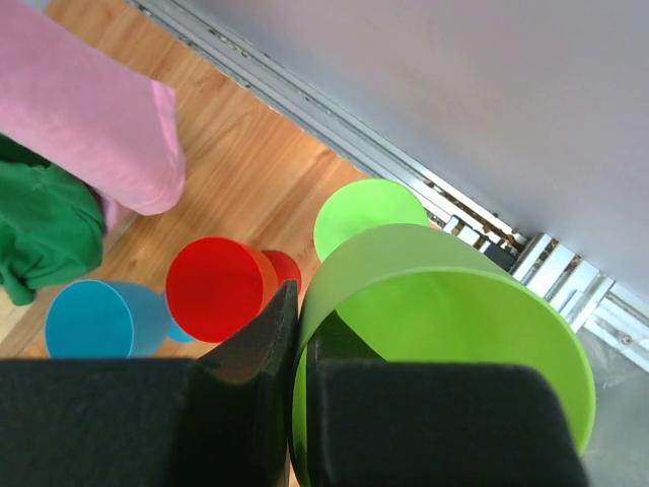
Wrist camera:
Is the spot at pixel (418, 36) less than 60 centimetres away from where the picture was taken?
yes
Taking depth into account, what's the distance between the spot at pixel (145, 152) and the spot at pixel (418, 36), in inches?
8.2 inches
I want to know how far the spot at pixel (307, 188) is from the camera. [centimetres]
47.6 centimetres
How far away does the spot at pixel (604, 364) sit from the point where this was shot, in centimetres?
42.0 centimetres
